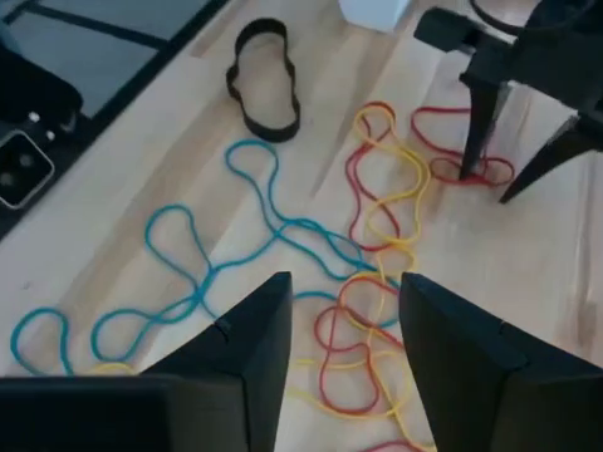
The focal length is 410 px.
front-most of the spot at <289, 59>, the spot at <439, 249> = The spot at <439, 249>
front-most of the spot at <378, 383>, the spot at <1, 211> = The spot at <378, 383>
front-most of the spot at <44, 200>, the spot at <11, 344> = The spot at <11, 344>
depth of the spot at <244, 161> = 32.1 cm
